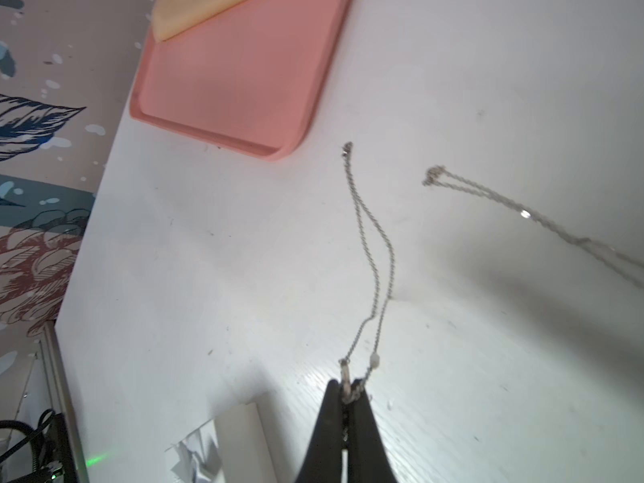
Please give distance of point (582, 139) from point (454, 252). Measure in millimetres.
My estimate is 73 mm.
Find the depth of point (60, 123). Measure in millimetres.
About 499 mm from the camera.
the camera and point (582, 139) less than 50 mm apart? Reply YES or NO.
NO
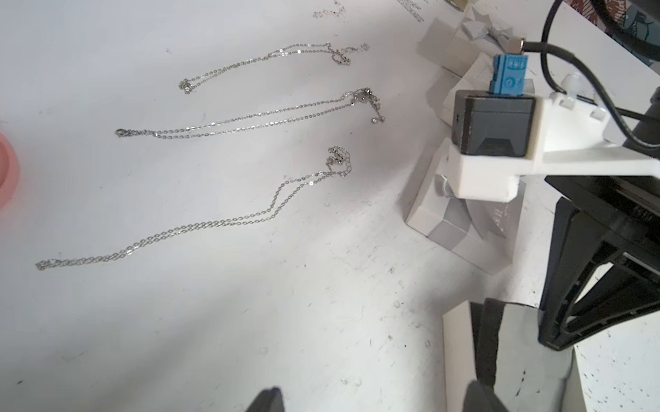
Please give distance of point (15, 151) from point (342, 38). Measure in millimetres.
My estimate is 258 mm.
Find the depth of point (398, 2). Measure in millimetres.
About 400 mm from the camera.
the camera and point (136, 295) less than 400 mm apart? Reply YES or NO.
YES
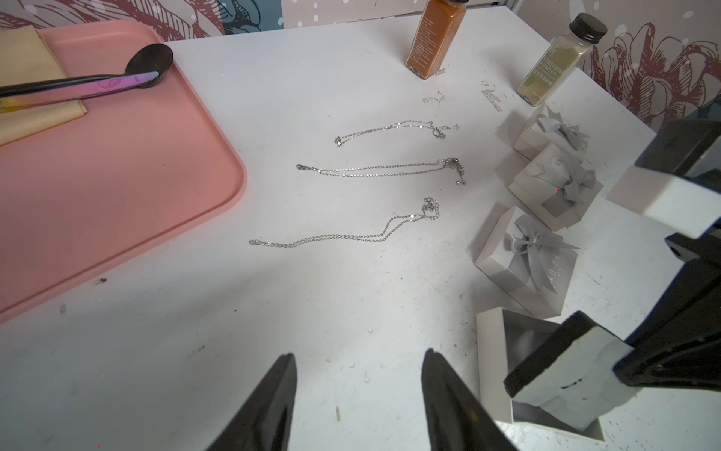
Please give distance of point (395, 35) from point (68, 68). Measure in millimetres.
My estimate is 414 mm.
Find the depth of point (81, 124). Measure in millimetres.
About 230 mm from the camera.
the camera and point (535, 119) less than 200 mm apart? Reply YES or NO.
NO
